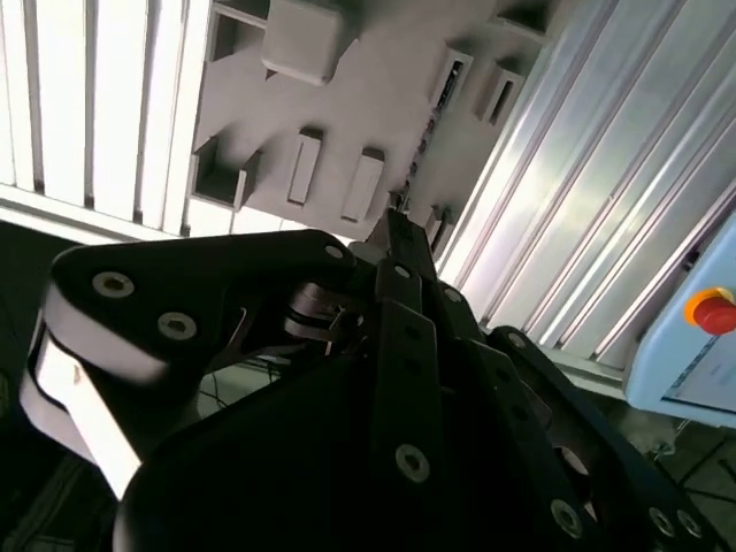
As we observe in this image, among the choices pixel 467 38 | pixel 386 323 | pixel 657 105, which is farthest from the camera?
pixel 657 105

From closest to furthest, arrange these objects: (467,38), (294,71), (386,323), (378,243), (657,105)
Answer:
1. (386,323)
2. (378,243)
3. (294,71)
4. (467,38)
5. (657,105)

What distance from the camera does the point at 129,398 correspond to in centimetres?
7.1

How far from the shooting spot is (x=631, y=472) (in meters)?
0.088

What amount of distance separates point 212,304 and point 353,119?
26.9cm

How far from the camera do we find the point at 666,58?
0.300 meters

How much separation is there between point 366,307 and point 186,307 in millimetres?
46

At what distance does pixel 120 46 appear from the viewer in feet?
1.015

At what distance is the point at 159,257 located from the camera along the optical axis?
8.6 centimetres

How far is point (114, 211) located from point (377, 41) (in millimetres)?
253

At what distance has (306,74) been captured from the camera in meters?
0.180

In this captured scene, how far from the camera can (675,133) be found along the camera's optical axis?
326 mm

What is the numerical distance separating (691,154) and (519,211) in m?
0.128

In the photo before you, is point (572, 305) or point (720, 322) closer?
point (720, 322)

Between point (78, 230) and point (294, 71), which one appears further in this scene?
point (78, 230)

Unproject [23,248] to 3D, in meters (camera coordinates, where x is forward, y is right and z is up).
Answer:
(1.340, -1.022, 0.072)

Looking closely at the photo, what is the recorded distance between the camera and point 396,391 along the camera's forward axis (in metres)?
0.077

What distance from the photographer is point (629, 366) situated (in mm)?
416

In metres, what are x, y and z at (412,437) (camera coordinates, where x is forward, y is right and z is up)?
(0.069, 0.007, -0.025)

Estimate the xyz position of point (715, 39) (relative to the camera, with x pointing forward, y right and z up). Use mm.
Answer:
(294, 228, 152)

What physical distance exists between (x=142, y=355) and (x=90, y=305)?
0.012m

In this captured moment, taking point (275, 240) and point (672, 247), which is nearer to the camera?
point (275, 240)

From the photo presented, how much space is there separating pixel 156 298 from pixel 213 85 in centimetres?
28.3
